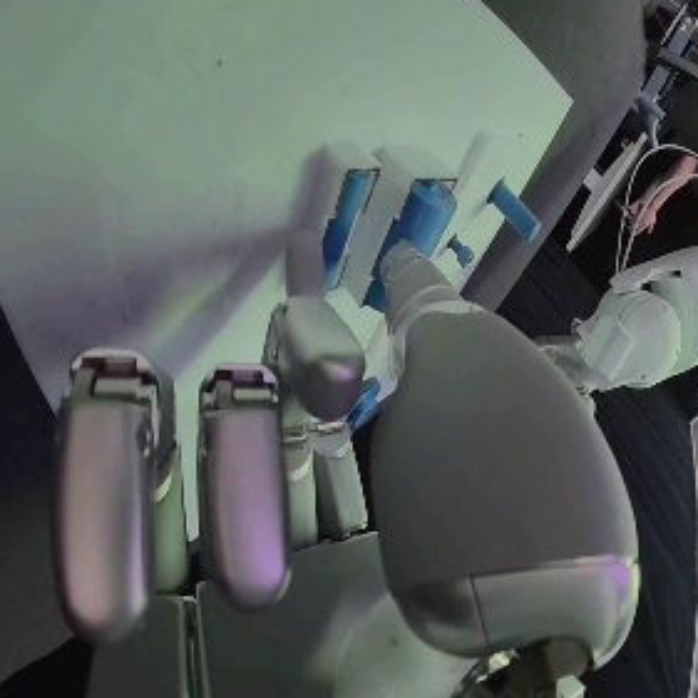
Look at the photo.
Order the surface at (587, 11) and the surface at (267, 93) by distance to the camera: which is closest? surface at (267, 93)
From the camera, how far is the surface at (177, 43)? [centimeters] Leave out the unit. 6.1
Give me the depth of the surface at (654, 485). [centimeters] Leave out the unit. 129.2
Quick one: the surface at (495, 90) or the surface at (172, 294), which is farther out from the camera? surface at (495, 90)
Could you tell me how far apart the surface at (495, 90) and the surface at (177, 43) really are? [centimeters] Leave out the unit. 16.9
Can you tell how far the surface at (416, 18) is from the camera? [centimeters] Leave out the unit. 9.8
